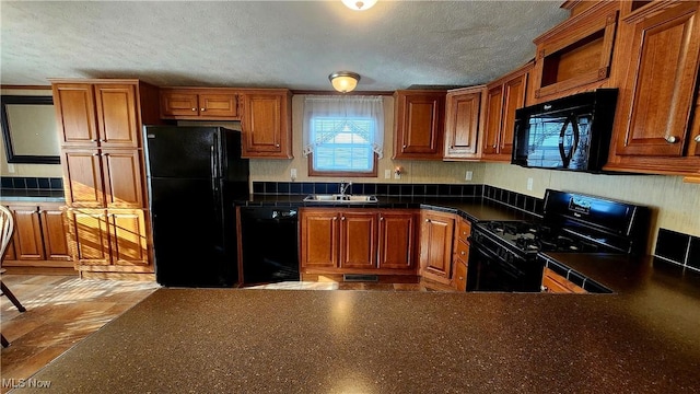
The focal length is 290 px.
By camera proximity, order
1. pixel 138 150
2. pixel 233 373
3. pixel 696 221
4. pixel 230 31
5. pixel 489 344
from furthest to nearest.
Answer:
pixel 138 150 > pixel 230 31 > pixel 696 221 > pixel 489 344 > pixel 233 373

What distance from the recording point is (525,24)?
171 centimetres

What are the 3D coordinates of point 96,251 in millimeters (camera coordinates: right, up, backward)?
(-2750, -588, -3160)

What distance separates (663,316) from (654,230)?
3.02 ft

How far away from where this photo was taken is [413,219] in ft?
10.3

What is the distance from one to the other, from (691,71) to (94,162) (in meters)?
4.36

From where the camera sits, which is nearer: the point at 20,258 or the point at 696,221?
the point at 696,221

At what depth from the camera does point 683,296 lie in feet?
3.66

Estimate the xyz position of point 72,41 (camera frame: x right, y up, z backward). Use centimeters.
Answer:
(-196, 110, -206)

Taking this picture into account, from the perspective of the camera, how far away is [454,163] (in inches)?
141

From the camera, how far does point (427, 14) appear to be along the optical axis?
1601 millimetres

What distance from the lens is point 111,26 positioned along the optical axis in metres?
1.81

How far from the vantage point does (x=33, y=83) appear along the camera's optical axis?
3.30 metres

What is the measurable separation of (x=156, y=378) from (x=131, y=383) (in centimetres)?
4

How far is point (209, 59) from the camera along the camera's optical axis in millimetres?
2348

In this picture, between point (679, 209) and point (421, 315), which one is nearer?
point (421, 315)

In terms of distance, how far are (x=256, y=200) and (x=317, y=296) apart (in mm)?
2311

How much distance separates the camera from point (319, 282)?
3238 millimetres

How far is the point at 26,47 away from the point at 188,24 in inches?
61.9

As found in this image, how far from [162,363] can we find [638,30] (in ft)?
6.80

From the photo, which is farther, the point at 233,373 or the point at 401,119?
the point at 401,119

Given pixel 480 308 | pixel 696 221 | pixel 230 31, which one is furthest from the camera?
pixel 230 31

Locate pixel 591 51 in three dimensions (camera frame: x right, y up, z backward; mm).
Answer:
(1292, 776, -1559)
